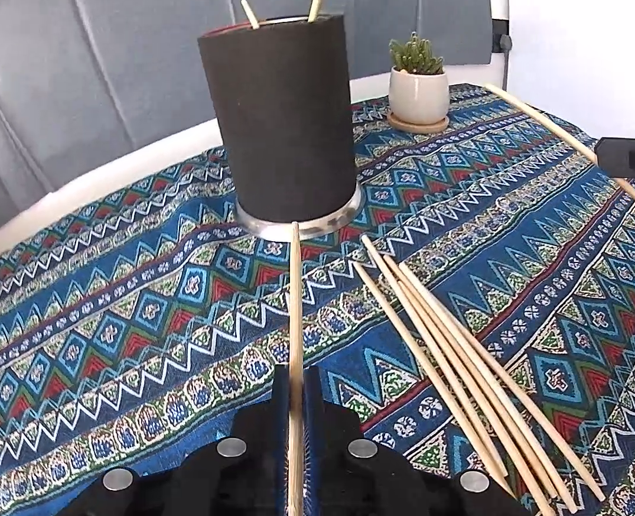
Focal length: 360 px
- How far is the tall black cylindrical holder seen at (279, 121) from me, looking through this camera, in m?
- Depth: 0.234 meters.
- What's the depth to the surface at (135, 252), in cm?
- I'd say 30.3 centimeters.
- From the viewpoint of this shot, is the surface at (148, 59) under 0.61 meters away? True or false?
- true
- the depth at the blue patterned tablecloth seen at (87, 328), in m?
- Roughly 0.240 meters.
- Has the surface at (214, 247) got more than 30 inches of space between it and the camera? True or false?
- false
